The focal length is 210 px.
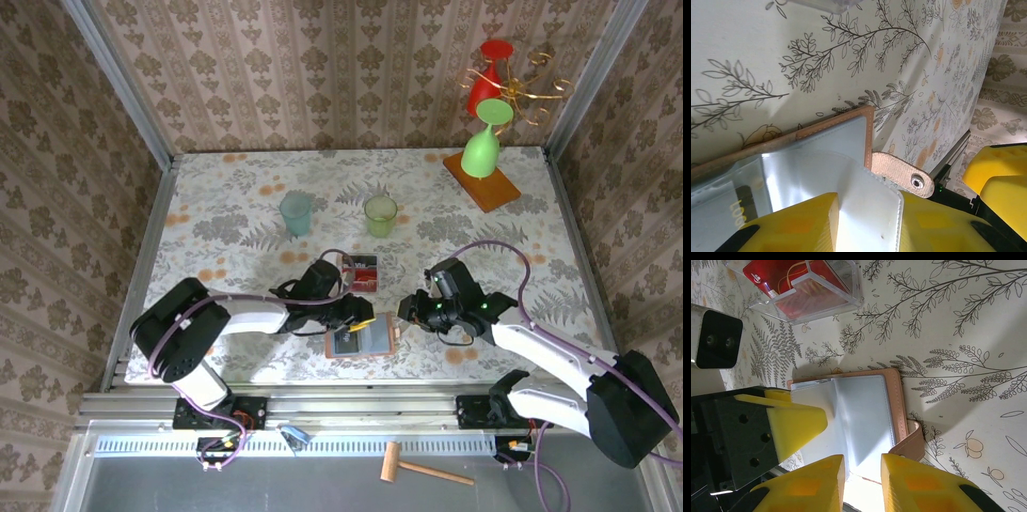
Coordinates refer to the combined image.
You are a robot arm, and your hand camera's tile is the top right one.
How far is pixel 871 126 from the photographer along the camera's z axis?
0.481ft

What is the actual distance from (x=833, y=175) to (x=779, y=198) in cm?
2.7

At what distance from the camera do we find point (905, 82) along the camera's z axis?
17.2 cm

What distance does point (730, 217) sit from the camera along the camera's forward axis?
77 millimetres

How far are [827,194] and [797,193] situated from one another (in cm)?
2.4

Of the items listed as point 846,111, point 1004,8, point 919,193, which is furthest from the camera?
point 1004,8

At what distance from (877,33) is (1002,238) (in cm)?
11.3

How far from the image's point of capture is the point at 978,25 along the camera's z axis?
31.0 centimetres

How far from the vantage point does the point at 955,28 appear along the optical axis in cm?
22.9

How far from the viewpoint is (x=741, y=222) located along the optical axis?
0.08m

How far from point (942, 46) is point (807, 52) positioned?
0.569ft

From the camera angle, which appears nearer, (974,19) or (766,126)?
(766,126)

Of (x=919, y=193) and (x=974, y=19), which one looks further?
(x=974, y=19)

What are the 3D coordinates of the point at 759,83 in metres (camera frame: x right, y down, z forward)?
(-0.038, -0.016, 0.077)

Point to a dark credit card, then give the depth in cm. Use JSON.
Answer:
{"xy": [746, 210], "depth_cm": 8.2}

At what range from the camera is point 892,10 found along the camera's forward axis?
0.13 metres

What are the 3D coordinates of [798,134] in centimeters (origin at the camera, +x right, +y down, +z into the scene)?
(-2.9, 0.4, 9.6)

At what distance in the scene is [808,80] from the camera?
0.308 feet
